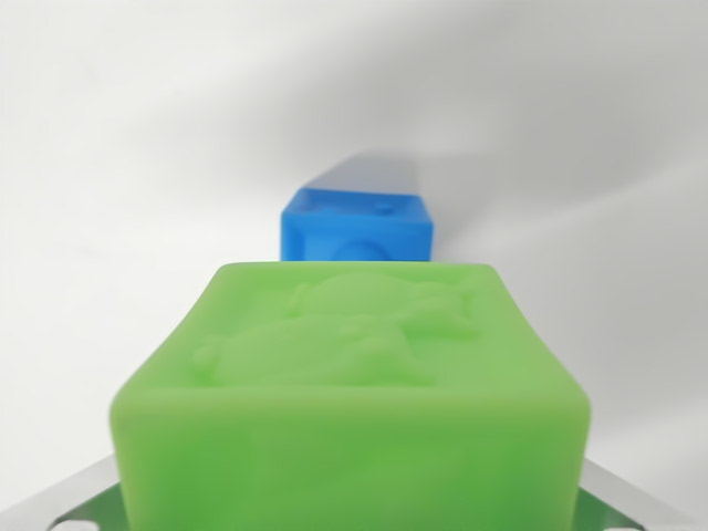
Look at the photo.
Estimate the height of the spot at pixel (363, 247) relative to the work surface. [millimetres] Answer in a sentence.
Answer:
It's 51 mm up.
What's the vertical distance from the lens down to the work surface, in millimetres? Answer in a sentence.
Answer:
The camera is at 238 mm.
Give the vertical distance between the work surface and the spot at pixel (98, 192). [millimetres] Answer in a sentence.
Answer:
It's 0 mm up.
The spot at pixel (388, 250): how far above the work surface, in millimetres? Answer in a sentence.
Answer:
Its height is 52 mm.
